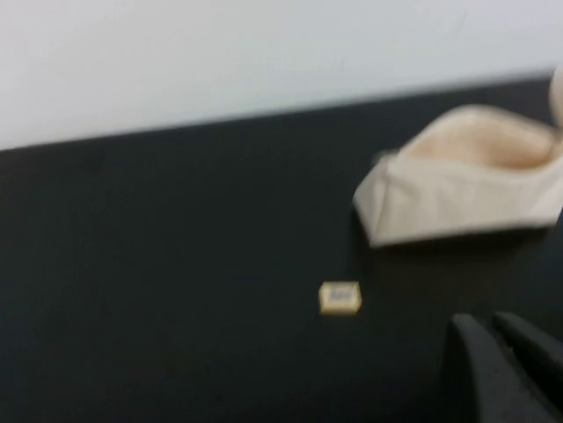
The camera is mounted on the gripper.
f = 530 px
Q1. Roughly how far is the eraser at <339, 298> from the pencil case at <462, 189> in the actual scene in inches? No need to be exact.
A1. The eraser at <339, 298> and the pencil case at <462, 189> sit about 5 inches from each other.

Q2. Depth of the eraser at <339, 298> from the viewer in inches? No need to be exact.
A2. By my estimate, the eraser at <339, 298> is 18 inches from the camera.

